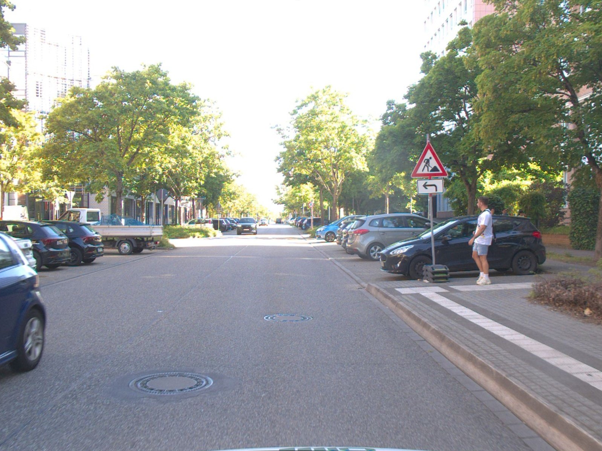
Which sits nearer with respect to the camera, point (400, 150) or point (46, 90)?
point (400, 150)

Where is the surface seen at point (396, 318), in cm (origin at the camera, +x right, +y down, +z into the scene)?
(152, 141, 968)

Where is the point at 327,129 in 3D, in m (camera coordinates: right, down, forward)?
(2.16, -7.63, 50.51)

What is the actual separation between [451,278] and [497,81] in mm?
7321

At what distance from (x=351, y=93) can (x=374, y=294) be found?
135 ft

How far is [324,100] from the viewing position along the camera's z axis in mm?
53355

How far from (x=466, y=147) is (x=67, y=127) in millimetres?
19423

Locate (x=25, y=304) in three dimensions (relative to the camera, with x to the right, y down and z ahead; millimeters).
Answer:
(-2711, 741, 5955)

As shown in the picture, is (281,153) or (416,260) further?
(281,153)

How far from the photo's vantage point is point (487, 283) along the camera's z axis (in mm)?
12175

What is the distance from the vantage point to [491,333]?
23.8 feet

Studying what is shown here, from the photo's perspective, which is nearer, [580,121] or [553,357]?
[553,357]

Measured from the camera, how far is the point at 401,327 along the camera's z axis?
8.87 metres

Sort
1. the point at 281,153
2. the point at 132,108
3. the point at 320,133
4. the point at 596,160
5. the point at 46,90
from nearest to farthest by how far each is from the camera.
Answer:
1. the point at 596,160
2. the point at 132,108
3. the point at 320,133
4. the point at 281,153
5. the point at 46,90

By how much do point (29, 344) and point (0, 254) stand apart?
3.11 feet

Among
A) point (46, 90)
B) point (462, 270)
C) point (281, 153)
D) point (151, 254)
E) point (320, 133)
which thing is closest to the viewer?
point (462, 270)

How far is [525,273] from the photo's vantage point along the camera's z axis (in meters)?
13.9

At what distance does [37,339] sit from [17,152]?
123ft

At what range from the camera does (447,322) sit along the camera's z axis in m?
8.11

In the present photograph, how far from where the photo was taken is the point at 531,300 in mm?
9669

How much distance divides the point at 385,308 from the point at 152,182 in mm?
50146

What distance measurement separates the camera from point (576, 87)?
60.9ft

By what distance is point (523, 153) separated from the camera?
26.3 meters
